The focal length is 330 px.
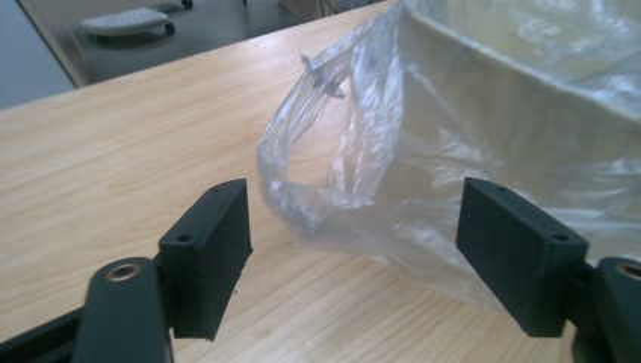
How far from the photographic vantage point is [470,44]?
0.139 meters

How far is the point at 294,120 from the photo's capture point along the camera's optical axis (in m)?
0.183

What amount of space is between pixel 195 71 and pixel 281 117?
26.9 centimetres

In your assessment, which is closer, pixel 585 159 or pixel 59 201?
pixel 585 159

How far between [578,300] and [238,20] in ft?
6.811

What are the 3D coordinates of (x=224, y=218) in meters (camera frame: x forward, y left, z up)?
(0.080, 0.024, -0.009)

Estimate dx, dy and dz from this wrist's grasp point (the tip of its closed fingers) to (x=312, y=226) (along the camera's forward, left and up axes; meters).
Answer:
(0.023, 0.013, -0.011)

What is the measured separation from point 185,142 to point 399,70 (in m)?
0.227

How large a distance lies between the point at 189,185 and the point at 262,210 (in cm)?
7.0

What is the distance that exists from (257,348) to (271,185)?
0.351 feet

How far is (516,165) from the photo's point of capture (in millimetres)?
139

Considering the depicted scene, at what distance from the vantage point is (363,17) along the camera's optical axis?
49.6 centimetres

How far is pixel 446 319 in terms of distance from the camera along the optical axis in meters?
0.202

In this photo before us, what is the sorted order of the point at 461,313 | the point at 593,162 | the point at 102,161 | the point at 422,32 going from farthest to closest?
the point at 102,161 → the point at 461,313 → the point at 422,32 → the point at 593,162

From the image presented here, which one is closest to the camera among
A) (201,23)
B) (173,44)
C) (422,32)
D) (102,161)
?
(422,32)

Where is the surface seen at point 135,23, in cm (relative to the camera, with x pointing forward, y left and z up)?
(162.1, 92.7, 78.7)

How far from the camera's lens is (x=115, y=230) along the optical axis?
0.245 meters

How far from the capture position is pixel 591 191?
0.123 m

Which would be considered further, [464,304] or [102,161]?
[102,161]

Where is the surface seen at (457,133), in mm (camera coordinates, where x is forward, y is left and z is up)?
(149, -62, 22)

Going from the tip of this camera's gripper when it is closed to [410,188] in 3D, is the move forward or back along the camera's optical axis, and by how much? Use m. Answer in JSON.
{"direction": "forward", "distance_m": 0.043}

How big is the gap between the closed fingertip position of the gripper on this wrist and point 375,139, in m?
0.052

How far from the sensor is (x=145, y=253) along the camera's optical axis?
9.18 inches

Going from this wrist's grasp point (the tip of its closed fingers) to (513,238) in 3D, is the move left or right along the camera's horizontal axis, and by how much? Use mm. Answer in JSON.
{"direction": "right", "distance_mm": 36}

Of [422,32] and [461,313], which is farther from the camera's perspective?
[461,313]

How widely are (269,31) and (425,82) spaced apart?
1.819 m

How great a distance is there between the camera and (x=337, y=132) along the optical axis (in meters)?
0.319
